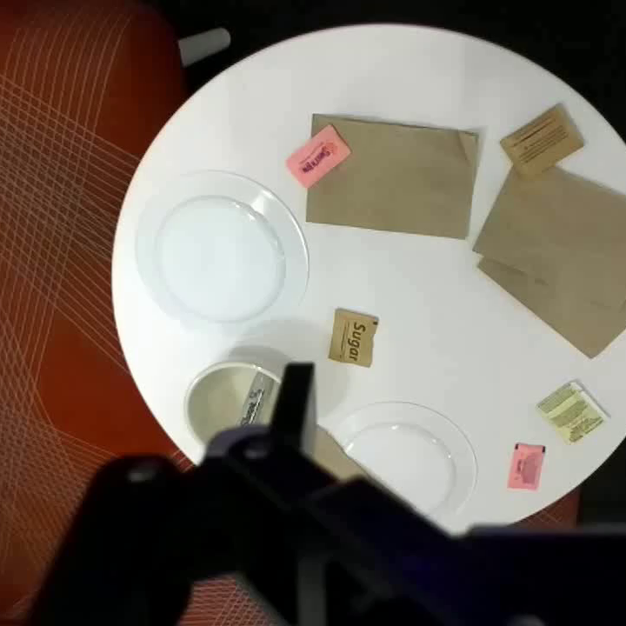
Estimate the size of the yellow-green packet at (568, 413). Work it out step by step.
True size ≈ 5.3 cm
Opposite edges: (553, 426), (589, 396)
Apparent size = √((589 − 553)² + (426 − 396)²) = 47 px
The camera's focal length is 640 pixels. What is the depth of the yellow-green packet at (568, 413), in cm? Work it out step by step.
Depth = focal length × true size ÷ apparent size = 640 × 5.3 ÷ 47 = 72.2 cm
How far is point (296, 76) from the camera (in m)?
0.610
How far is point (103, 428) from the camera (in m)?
1.076
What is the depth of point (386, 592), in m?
0.079
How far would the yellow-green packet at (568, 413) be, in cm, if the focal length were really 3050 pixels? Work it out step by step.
Depth = focal length × true size ÷ apparent size = 3050 × 5.3 ÷ 47 = 343.9 cm
